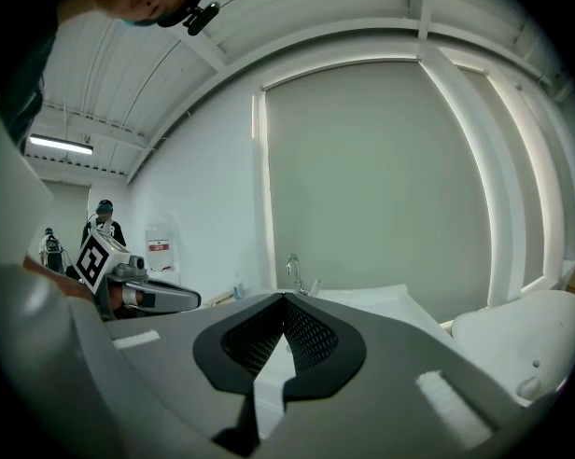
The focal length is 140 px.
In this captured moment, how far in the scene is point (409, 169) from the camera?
62.7cm

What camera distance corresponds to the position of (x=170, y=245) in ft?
3.75

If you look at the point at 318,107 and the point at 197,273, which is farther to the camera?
the point at 197,273

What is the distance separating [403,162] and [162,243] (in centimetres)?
198.1

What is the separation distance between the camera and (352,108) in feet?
2.42

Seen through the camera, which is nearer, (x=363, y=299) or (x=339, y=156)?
(x=363, y=299)

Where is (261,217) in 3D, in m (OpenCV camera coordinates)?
(-0.164, -0.075, 0.891)

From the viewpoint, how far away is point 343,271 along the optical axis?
2.496 feet

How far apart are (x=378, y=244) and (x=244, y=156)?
3.282 ft

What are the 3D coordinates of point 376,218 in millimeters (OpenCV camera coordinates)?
(492, -58, 702)

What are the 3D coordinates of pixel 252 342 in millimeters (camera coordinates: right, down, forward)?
(-20, 65, 67)

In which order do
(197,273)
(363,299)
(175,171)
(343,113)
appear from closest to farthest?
1. (363,299)
2. (343,113)
3. (197,273)
4. (175,171)

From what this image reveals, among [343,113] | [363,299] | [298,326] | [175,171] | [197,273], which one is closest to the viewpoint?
[298,326]

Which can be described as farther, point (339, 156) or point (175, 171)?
point (175, 171)

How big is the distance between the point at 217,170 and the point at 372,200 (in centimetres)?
107.8

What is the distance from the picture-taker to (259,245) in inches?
32.86

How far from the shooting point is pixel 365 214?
2.381 ft

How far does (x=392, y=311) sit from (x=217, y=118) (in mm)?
1820

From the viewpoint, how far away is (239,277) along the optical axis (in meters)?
0.76

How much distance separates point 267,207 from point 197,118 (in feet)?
4.70

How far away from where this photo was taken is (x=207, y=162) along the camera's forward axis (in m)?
1.02

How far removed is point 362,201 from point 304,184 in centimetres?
36.5

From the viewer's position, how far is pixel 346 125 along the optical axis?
75.9 centimetres
